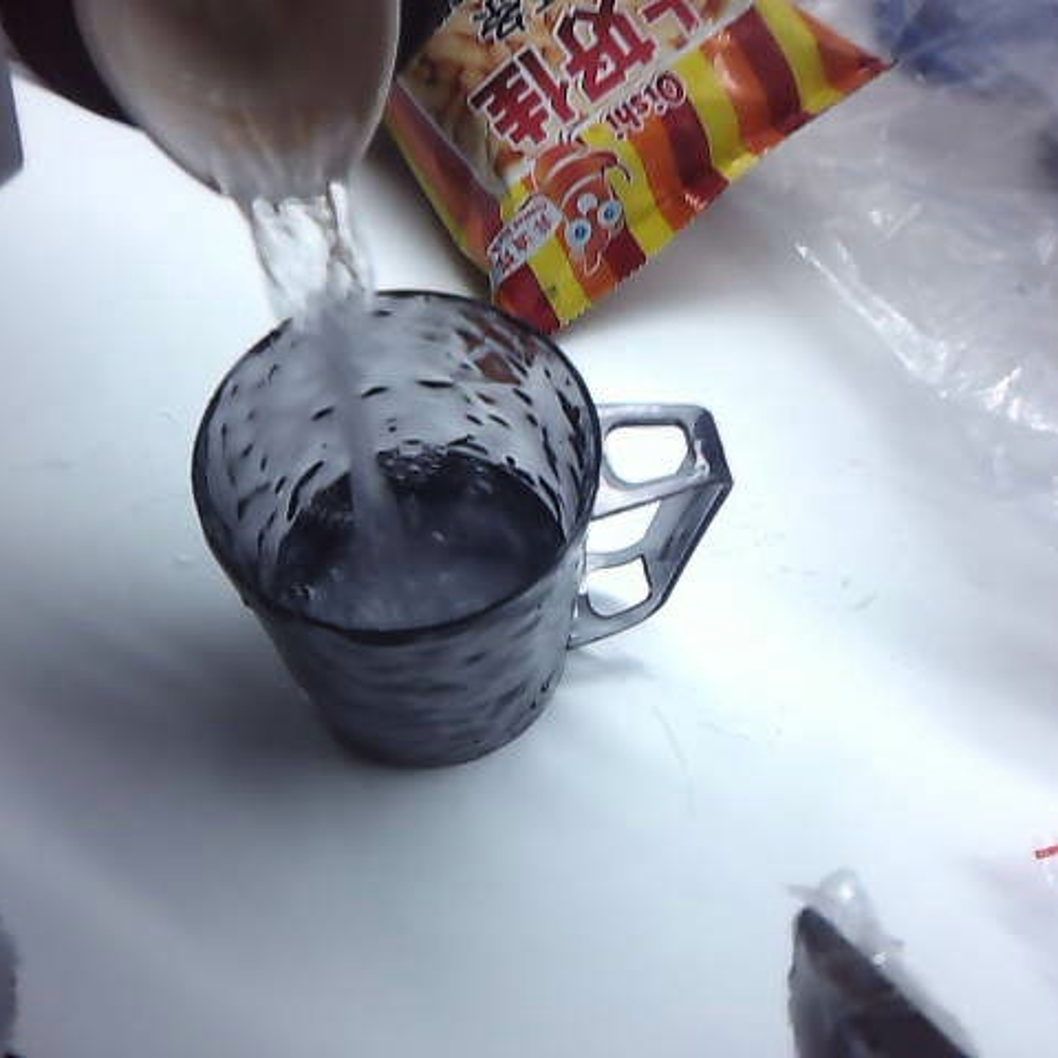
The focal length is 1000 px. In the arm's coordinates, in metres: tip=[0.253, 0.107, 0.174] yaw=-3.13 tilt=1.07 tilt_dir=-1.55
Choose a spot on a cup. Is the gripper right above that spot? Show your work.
Cup: at (481, 428)
Where the gripper would land: (468, 1022)
Error right in the image ≈ 0.000 m
Error up in the image ≈ 0.123 m
Image right, in the arm's axes = (cos(yaw), sin(yaw)) = (cos(-3.13), sin(-3.13)) = (-1.000, -0.012)
Image up, in the arm's axes = (-sin(yaw), cos(yaw)) = (0.012, -1.000)
Move = error right × image right + error up × image up = 0.000 × (-1.000, -0.012) + 0.123 × (0.012, -1.000) = (0.001, -0.123) m
Target = tip + move = (0.253, 0.107) + (0.001, -0.123) = (0.254, -0.016) m
Length of the move = √(0.001² + (-0.123)²) = 0.123 m
Lined up (within 0.02 m)? 0.123 ≥ 0.02, so no
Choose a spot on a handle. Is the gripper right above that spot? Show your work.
Handle: at (688, 494)
Where the gripper would land: (468, 1022)
Error right in the image ≈ 0.046 m
Error up in the image ≈ 0.099 m
Image right, in the arm's axes = (cos(yaw), sin(yaw)) = (cos(-3.13), sin(-3.13)) = (-1.000, -0.012)
Image up, in the arm's axes = (-sin(yaw), cos(yaw)) = (0.012, -1.000)
Move = error right × image right + error up × image up = 0.046 × (-1.000, -0.012) + 0.099 × (0.012, -1.000) = (-0.045, -0.100) m
Target = tip + move = (0.253, 0.107) + (-0.045, -0.100) = (0.208, 0.007) m
Length of the move = √((-0.045)² + (-0.100)²) = 0.110 m
Lined up (within 0.02 m)? 0.110 ≥ 0.02, so no
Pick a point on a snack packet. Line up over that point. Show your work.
Snack packet: at (565, 131)
Where the gripper would land: (468, 1022)
Error right in the image ≈ 0.022 m
Error up in the image ≈ 0.228 m
Image right, in the arm's axes = (cos(yaw), sin(yaw)) = (cos(-3.13), sin(-3.13)) = (-1.000, -0.012)
Image up, in the arm's axes = (-sin(yaw), cos(yaw)) = (0.012, -1.000)
Move = error right × image right + error up × image up = 0.022 × (-1.000, -0.012) + 0.228 × (0.012, -1.000) = (-0.019, -0.228) m
Target = tip + move = (0.253, 0.107) + (-0.019, -0.228) = (0.234, -0.121) m
Length of the move = √((-0.019)² + (-0.228)²) = 0.229 m
Lined up to begin with (within 0.02 m)? 0.229 ≥ 0.02, so no
